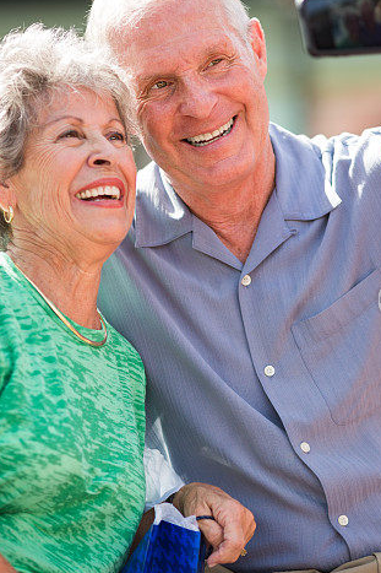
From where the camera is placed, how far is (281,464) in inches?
108

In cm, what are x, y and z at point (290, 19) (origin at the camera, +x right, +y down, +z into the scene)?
(105, -280, 1301)

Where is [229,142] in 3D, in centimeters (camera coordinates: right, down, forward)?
(9, -34, 295)

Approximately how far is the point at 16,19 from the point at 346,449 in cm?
1122

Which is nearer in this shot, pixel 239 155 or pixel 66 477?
pixel 66 477

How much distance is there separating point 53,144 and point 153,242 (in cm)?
50

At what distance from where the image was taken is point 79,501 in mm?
2425

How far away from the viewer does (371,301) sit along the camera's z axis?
9.39 feet

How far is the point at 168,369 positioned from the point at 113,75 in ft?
2.22

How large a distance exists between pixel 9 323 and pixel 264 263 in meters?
0.74

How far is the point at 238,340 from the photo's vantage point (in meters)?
2.84

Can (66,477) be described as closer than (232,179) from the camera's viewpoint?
Yes

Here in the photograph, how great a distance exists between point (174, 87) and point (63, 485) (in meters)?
1.07

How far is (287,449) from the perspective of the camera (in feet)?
8.97

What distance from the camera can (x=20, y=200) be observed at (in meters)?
2.59

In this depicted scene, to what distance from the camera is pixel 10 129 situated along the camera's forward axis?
2559mm

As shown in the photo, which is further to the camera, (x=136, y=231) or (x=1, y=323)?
(x=136, y=231)

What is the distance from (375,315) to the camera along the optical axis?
2847 mm

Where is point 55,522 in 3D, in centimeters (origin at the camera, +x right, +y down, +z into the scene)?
(-26, 45, 240)

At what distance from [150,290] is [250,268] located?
0.25 m

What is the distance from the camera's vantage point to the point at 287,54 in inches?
525
